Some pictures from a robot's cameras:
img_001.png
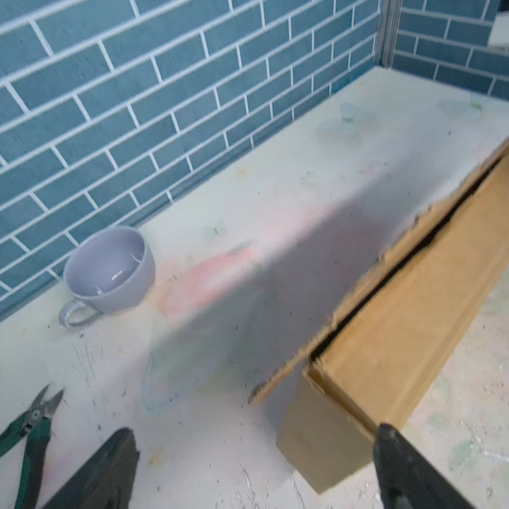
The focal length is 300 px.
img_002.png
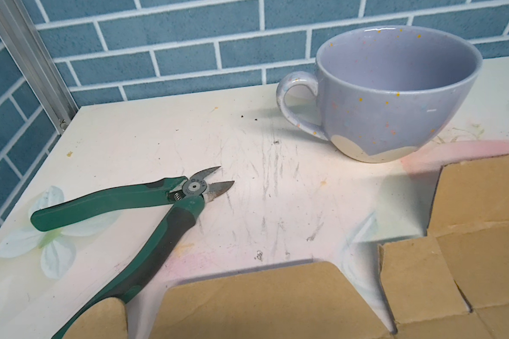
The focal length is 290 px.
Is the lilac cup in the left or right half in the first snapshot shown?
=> left
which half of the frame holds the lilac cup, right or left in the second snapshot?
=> right
